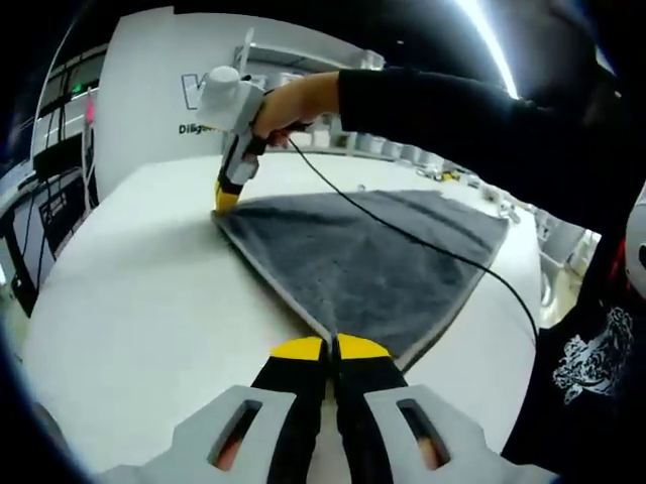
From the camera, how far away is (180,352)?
0.103 metres

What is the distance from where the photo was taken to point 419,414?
0.159 ft

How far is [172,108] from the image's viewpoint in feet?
5.191

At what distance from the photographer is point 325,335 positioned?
11.8cm

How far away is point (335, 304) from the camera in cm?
15.2

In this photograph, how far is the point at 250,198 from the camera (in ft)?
1.214

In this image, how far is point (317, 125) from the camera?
279.6 centimetres

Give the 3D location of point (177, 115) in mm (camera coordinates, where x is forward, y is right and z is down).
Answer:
(1666, -1695, -1427)

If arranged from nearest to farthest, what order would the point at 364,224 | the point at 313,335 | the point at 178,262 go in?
the point at 313,335 < the point at 178,262 < the point at 364,224

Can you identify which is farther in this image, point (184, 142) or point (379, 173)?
point (184, 142)

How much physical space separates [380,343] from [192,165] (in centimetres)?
79.9

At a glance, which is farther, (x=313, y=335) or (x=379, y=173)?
(x=379, y=173)

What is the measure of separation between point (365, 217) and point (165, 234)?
29.0 cm

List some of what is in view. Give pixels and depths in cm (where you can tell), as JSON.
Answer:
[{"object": "towel", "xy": [363, 252], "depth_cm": 22.5}, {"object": "big white desk", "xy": [131, 291]}]

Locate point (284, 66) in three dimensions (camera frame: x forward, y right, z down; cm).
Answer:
(201.9, -54.5, -224.1)

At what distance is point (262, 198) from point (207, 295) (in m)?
0.228

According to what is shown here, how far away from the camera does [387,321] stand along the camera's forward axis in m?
0.143

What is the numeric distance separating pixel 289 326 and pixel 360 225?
18.3 centimetres
